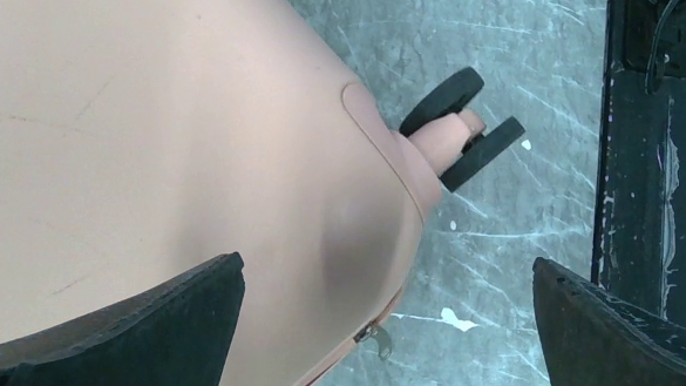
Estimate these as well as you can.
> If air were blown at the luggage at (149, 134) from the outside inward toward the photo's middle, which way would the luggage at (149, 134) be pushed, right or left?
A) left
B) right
B
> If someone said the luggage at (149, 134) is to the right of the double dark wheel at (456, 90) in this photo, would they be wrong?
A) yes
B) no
A
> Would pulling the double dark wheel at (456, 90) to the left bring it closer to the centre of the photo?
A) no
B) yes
B
